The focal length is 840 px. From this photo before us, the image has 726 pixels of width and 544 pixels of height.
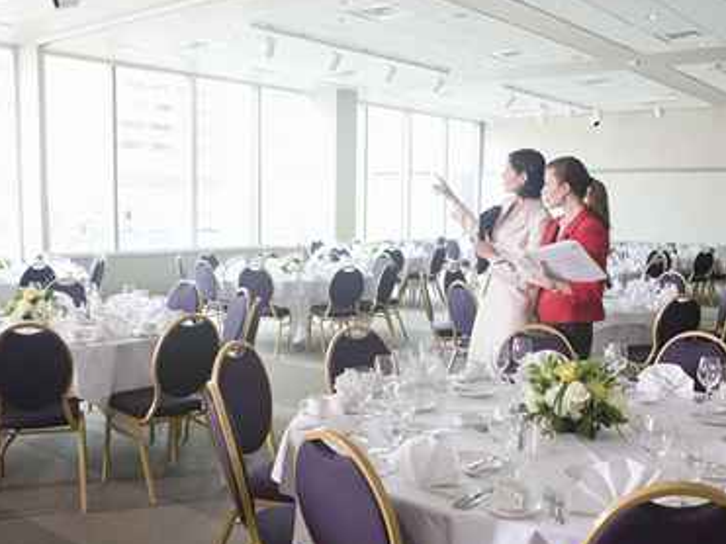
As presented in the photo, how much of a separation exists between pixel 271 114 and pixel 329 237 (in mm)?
2635

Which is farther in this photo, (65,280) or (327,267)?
(327,267)

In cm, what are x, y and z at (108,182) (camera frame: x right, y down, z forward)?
(-404, -141, 1341)

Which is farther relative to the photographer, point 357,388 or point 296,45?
point 296,45

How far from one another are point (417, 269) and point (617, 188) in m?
7.86

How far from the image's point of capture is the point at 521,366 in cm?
352

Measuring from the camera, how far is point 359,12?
9.73 metres

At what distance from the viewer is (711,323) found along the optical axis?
39.2 feet

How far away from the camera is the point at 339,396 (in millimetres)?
3185

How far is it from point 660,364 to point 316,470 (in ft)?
6.95

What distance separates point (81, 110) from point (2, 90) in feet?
4.50

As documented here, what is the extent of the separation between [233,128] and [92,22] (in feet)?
15.9

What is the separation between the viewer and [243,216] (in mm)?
15608

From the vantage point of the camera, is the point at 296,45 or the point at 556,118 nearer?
the point at 296,45

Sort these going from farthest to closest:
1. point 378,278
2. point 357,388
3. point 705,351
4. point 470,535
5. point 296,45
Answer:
1. point 296,45
2. point 378,278
3. point 705,351
4. point 357,388
5. point 470,535

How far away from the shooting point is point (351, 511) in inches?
88.5

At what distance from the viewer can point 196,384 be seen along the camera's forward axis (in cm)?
479

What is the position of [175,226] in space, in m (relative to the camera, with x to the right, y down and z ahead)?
(-3.23, -0.79, 14.50)

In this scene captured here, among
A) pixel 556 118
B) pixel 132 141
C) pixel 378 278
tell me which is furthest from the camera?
pixel 556 118

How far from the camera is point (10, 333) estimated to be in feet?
13.9

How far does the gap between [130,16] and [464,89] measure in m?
7.31

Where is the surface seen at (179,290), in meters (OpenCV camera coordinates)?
(-1.46, 0.15, 6.67)

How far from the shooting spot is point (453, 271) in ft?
30.1
